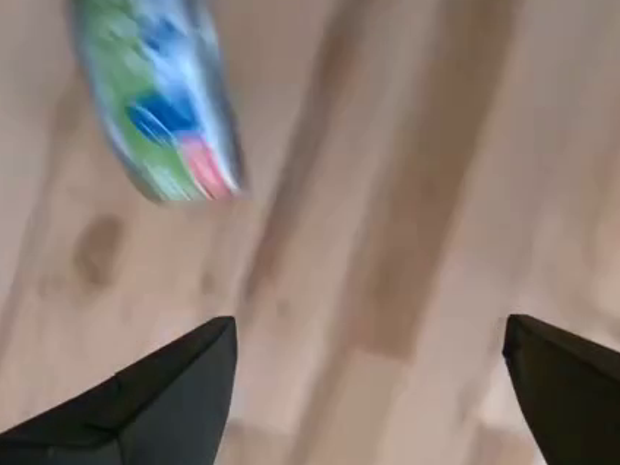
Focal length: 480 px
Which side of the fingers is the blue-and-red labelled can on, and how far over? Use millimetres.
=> Just about 63 millimetres left.
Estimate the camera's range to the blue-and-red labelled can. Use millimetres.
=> About 128 millimetres.
